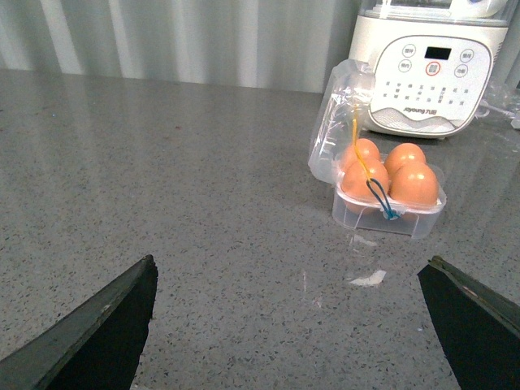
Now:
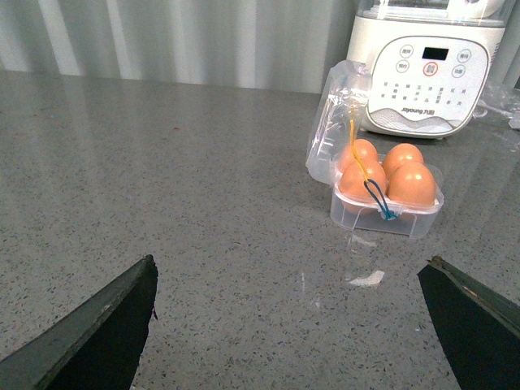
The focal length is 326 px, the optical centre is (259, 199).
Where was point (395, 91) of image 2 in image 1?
[397, 90]
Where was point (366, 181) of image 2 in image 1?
[369, 181]
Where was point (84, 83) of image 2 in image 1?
[86, 81]
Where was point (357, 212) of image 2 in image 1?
[359, 212]
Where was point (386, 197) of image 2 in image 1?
[388, 197]
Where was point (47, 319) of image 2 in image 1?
[49, 317]
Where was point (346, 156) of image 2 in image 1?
[348, 155]
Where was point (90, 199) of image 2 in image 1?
[92, 198]
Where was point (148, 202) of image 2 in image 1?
[150, 201]
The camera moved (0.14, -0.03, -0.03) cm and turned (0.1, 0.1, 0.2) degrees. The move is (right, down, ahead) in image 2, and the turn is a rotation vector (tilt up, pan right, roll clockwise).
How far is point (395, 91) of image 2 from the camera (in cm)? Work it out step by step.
Match in image 1: (397, 90)
Lens distortion: small
Without the rotation = (397, 90) rotated by (-0.1, -0.1, -0.2) degrees = (396, 90)
Disparity in x = 396 - 395 = 1 px, too small to triangulate
Depth by eye ≈ 46.4 cm
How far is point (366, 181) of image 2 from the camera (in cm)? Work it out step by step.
Match in image 1: (369, 181)
Lens distortion: small
Without the rotation = (369, 181) rotated by (-0.1, -0.1, -0.2) degrees = (368, 181)
Disparity in x = 368 - 366 = 2 px, too small to triangulate
Depth by eye ≈ 29.1 cm
